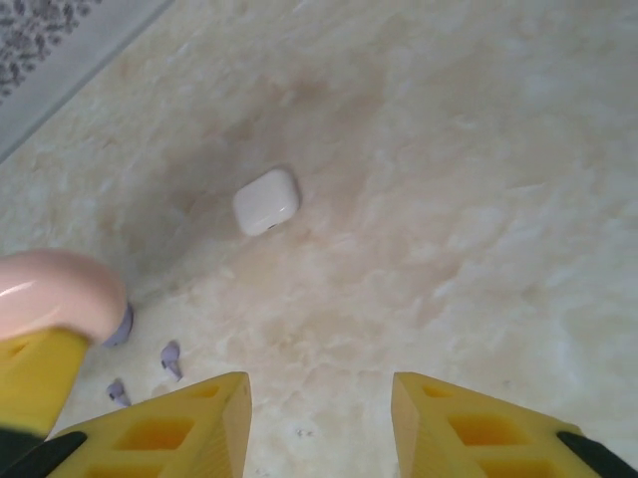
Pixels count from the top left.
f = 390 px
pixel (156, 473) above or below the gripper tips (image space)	Below.
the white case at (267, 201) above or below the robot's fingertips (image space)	Above.
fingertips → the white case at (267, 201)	24.5 centimetres.
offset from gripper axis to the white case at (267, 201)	4.2 centimetres to the left, 3.8 centimetres down.
